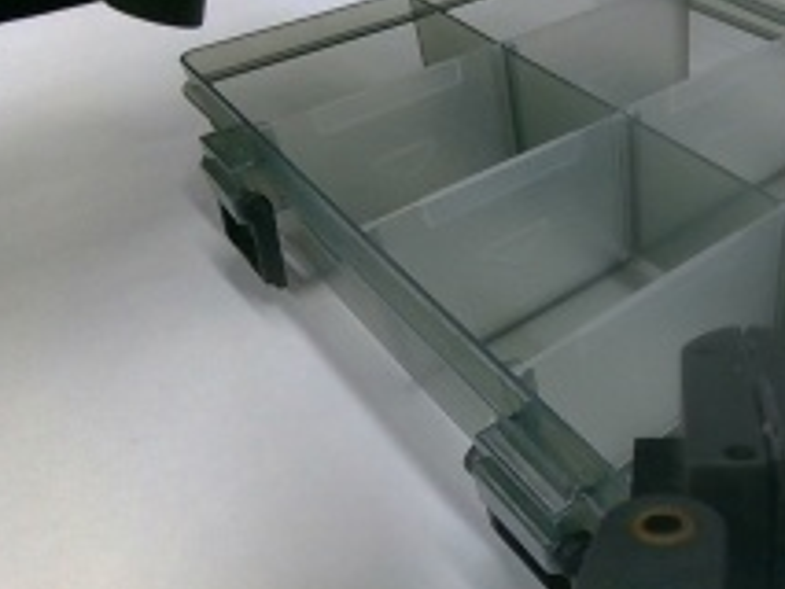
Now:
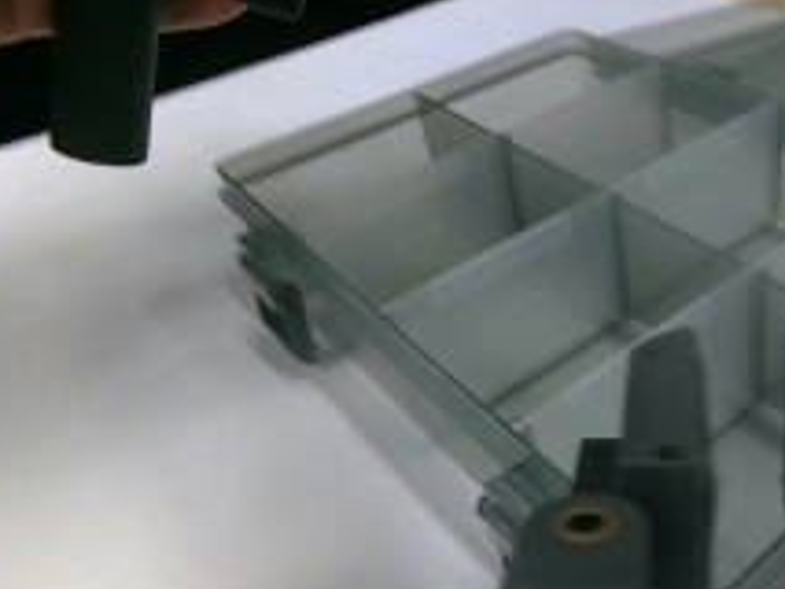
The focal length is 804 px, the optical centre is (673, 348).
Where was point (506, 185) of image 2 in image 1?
[509, 100]
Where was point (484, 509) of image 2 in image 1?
[472, 462]
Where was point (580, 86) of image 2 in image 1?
out of view
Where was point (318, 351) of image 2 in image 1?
[289, 273]
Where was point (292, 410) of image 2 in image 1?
[259, 337]
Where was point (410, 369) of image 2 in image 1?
[395, 298]
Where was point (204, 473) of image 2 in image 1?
[156, 401]
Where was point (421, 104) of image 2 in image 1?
[417, 7]
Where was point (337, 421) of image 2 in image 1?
[309, 352]
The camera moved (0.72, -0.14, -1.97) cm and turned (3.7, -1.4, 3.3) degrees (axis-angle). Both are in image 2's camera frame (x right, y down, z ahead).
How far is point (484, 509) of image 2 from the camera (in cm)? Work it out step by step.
In image 1: (472, 462)
Lens distortion: small
With the camera's turn undone = (472, 462) rotated by (-3.7, 1.4, -3.3) degrees = (499, 526)
Parallax in y = 526 - 509 = 17 px
Pixels from centre = 526 - 348 = 178 px
Depth = (focal length · move down - pixels from centre · move ahead) / parallax = (804 · (-0.14) - 178 · (-1.97)) / 17 = (-112.56 - (-350.66)) / 17 = 238.1 / 17 = 14.0 cm
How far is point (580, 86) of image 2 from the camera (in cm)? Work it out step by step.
In image 1: out of view, so can't triangulate
Depth by eye ≈ 27.0 cm
